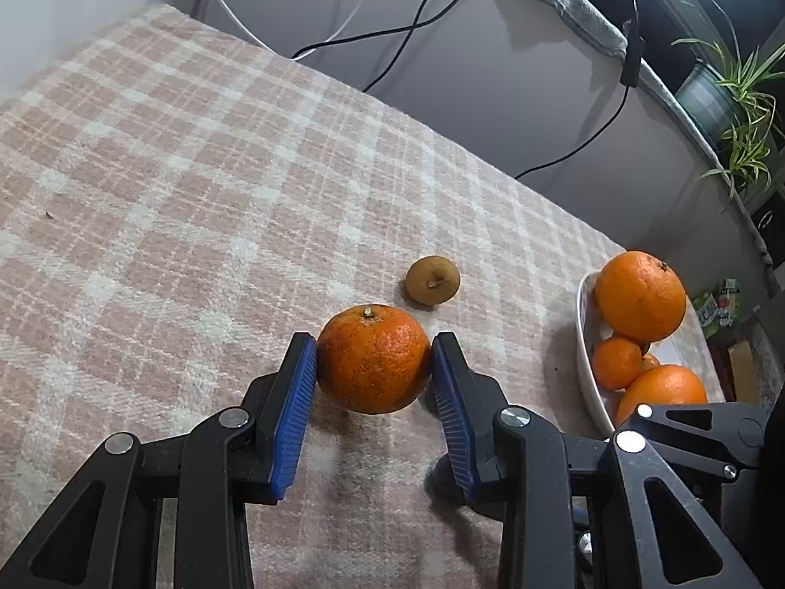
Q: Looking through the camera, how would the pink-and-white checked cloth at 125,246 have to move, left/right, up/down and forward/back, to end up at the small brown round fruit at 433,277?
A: right by 12.9 centimetres, down by 1.6 centimetres, forward by 5.6 centimetres
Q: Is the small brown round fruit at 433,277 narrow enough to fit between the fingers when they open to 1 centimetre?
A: no
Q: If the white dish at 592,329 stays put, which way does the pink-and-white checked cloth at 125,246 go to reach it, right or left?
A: right
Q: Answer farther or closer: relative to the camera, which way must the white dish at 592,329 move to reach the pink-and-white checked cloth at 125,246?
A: closer
